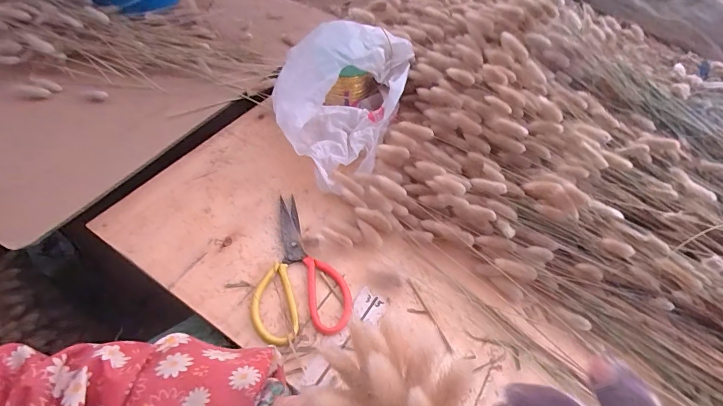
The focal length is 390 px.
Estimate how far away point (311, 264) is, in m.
0.466
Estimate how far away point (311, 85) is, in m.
0.519
